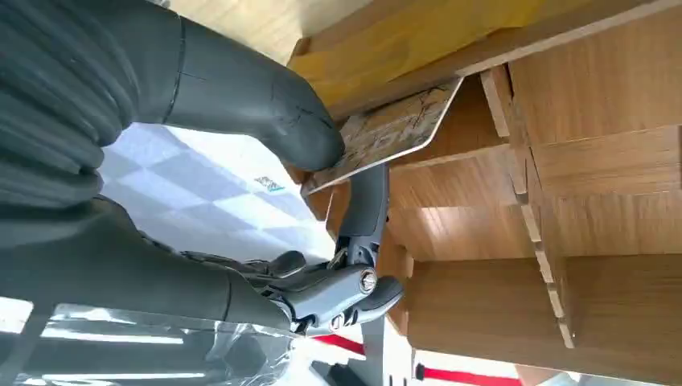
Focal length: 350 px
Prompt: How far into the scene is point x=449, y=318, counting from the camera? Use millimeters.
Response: Around 219 millimeters.

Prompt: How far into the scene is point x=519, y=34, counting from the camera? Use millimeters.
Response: Around 106 millimeters.

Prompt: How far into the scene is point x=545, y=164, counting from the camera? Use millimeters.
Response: Around 152 millimeters.

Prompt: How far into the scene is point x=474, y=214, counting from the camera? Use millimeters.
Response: Around 203 millimeters.

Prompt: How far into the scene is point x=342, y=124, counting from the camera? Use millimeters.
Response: Around 147 millimeters.

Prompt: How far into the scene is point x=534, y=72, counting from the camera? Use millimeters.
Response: Around 123 millimeters.

